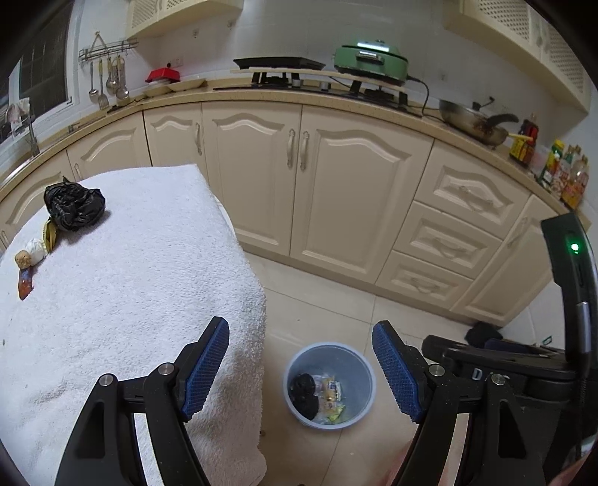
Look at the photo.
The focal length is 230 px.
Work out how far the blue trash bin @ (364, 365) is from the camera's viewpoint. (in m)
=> 0.571 m.
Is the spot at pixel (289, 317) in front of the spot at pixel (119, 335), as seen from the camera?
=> No.
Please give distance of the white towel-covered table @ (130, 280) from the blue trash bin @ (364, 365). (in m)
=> 0.585 m.
